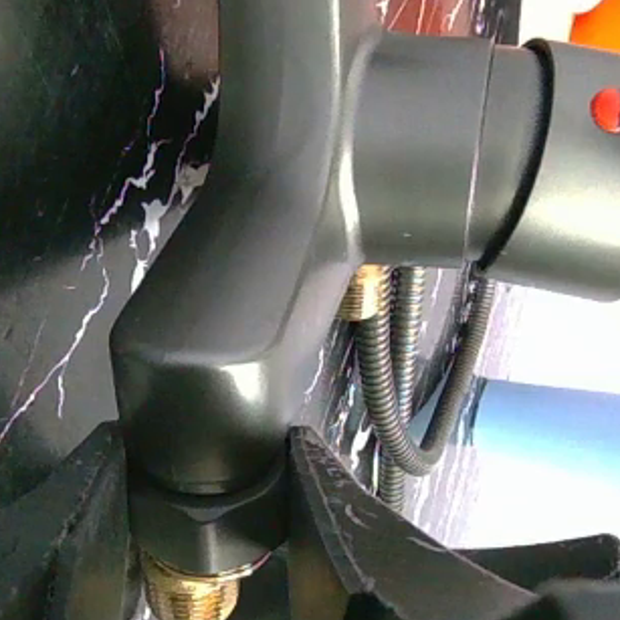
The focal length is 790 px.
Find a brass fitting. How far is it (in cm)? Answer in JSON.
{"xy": [192, 602], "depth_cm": 15.2}
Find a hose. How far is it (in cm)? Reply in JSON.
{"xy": [380, 386], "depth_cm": 34.1}
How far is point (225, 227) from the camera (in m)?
0.136
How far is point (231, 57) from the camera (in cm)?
14.1
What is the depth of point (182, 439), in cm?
12.3
